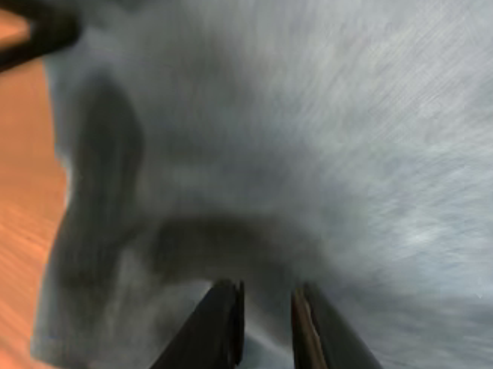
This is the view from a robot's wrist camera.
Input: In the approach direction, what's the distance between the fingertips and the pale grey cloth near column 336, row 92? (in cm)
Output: Still 12.3 centimeters.
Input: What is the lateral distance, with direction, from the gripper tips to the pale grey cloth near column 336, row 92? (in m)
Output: My estimate is 0.029 meters to the right.
